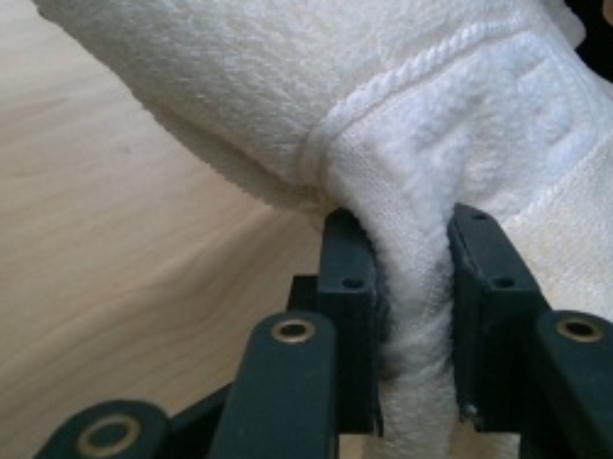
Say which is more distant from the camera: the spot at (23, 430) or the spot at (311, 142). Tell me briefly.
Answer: The spot at (23, 430) is deeper.
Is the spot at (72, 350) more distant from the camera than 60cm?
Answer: no
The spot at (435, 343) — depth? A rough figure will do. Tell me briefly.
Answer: It's about 9cm away.
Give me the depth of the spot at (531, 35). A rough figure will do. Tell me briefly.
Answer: Its depth is about 12cm.
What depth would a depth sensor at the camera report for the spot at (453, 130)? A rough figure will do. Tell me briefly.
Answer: Its depth is about 10cm.
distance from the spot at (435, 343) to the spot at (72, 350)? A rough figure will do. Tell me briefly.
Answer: About 19cm.
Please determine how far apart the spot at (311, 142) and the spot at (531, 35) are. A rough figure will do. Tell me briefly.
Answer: About 7cm.
